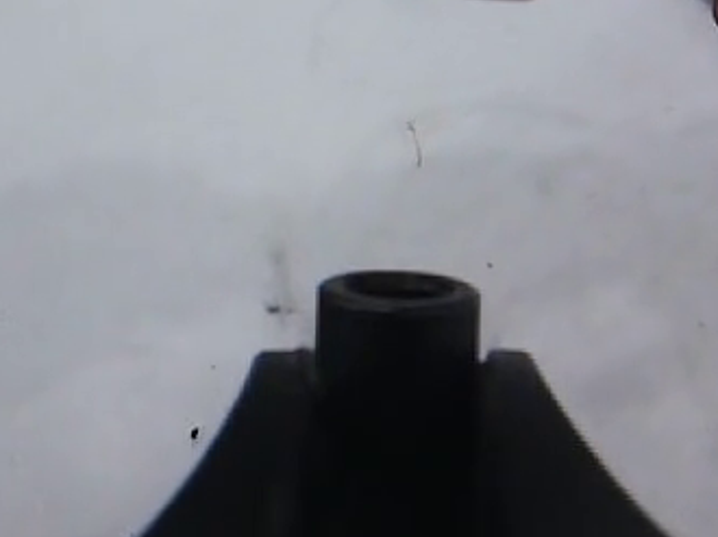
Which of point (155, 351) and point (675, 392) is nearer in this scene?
point (675, 392)

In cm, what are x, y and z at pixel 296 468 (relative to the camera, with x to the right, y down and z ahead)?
(-0.5, 1.7, 9.3)

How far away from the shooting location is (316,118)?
404 millimetres

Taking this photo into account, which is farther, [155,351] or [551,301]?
[155,351]

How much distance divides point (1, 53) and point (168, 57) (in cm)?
11.5

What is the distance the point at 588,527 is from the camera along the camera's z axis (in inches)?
3.31

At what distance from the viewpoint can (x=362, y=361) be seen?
10.7cm

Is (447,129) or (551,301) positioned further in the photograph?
(447,129)

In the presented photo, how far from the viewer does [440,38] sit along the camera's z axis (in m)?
0.41

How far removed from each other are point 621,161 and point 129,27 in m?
0.28

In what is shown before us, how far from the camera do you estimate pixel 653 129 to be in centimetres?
33.7

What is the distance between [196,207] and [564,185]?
0.449 feet

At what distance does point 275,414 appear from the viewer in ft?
0.33

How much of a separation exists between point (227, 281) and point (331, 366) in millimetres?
250

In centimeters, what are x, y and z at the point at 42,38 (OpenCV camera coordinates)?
(-16.1, -11.7, 53.6)

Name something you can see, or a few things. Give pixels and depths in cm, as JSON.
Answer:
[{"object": "short black cylindrical sleeve", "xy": [394, 442], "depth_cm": 10.7}]

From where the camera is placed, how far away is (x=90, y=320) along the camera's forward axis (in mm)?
368

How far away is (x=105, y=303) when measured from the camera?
1.218ft
